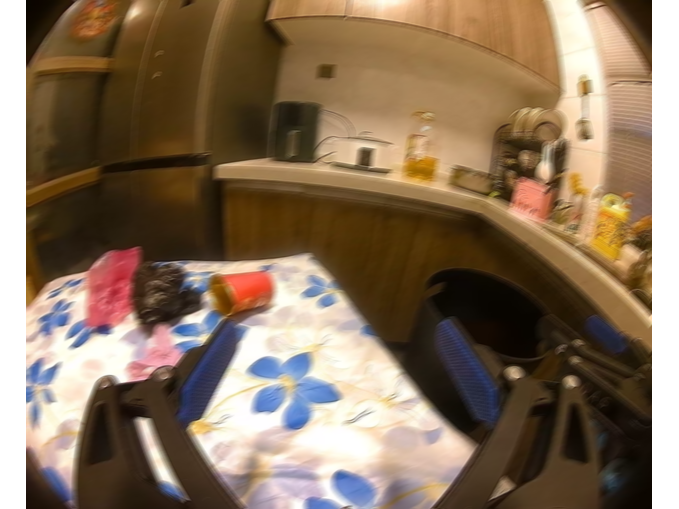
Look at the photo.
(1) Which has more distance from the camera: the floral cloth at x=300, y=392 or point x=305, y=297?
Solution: For point x=305, y=297 versus the floral cloth at x=300, y=392, the deeper object is point x=305, y=297.
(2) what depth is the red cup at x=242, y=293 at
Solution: From the viewpoint of this photo, the red cup at x=242, y=293 is 302 mm away.
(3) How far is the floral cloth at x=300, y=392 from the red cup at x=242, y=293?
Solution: The vector from the floral cloth at x=300, y=392 to the red cup at x=242, y=293 has a length of 149 mm.
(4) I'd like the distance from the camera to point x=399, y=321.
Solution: From the lens, point x=399, y=321 is about 1006 mm away.
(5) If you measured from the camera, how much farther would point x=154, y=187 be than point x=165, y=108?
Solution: Relative to the camera, point x=154, y=187 is deeper than point x=165, y=108 by 127 mm.
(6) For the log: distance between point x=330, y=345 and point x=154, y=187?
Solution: Point x=154, y=187 lies at a distance from point x=330, y=345 of about 876 mm.
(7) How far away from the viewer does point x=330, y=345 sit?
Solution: From where the picture was taken, point x=330, y=345 is about 306 mm away.
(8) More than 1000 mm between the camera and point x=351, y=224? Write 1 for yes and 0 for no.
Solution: 0
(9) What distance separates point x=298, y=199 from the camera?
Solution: The z-distance from the camera to point x=298, y=199 is 821 mm.
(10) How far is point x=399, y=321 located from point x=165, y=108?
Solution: Straight-line distance, point x=399, y=321 to point x=165, y=108: 1270 mm.
